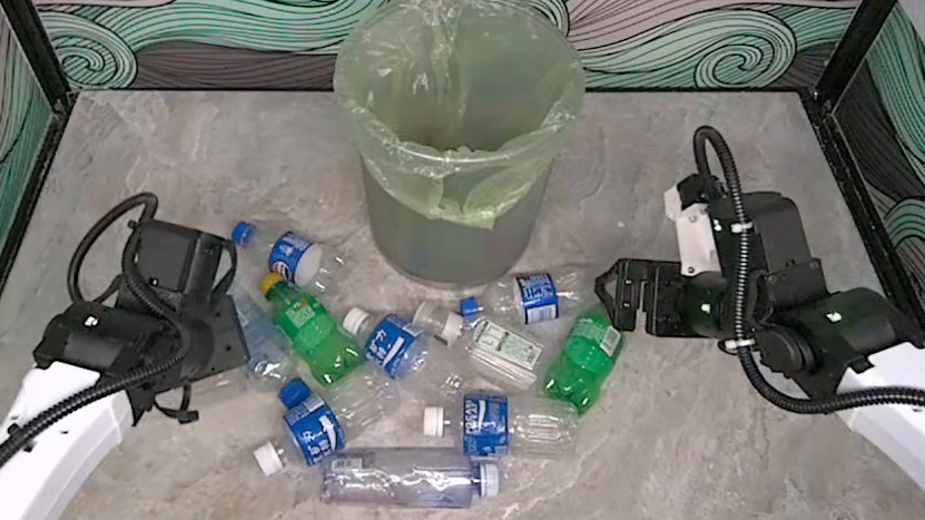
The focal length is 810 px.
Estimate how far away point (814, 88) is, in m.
1.265
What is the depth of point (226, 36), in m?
1.213
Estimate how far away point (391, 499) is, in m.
0.811
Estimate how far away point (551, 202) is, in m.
1.099
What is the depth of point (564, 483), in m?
0.860
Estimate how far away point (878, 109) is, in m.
1.153
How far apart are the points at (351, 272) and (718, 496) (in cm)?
48.7
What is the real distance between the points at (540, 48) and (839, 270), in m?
0.492
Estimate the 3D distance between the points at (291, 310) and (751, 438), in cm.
53.4
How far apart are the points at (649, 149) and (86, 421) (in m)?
0.875
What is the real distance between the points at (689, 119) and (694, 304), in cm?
57.4
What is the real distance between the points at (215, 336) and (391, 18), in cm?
41.2
